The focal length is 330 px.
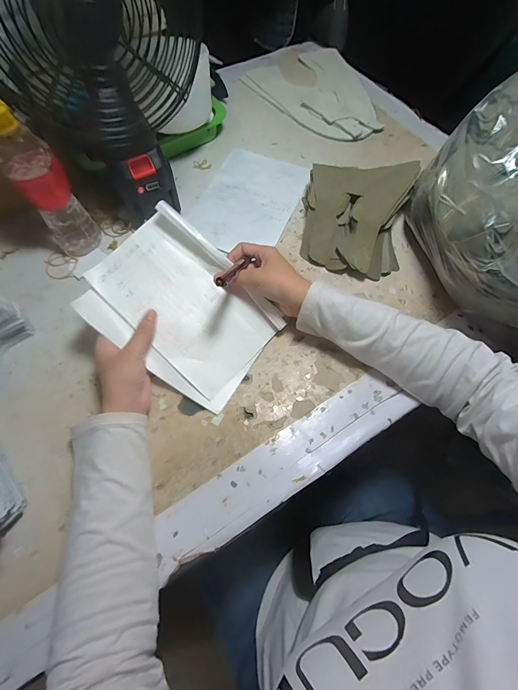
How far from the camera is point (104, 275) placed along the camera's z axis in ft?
1.243

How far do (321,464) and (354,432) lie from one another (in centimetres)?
5.2

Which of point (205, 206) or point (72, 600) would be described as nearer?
point (72, 600)

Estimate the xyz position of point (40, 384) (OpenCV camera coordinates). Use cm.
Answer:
(-26.3, 4.8, 39.6)

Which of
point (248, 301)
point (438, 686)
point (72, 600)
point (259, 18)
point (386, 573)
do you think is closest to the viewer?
point (438, 686)

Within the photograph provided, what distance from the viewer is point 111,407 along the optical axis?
0.328 metres

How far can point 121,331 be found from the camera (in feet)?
1.219

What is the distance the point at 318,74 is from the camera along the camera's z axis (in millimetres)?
645

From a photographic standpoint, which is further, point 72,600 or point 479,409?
point 479,409

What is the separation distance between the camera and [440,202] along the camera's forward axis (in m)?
0.367

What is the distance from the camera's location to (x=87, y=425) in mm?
320

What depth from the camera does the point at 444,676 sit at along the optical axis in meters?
0.175

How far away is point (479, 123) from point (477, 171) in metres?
0.071

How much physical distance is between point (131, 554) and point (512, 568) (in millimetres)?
287

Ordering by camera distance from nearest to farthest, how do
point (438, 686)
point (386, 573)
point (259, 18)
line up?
point (438, 686), point (386, 573), point (259, 18)

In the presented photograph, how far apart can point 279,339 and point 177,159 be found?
0.376 metres

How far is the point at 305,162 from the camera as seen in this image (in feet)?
1.804

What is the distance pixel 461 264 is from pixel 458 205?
0.063 metres

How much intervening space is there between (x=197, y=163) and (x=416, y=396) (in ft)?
1.603

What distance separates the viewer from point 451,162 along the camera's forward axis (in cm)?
35.6

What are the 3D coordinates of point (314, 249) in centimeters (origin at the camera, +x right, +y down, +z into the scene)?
(7.8, -13.4, 46.3)

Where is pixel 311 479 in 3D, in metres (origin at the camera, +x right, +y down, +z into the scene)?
(0.056, 0.142, 0.348)
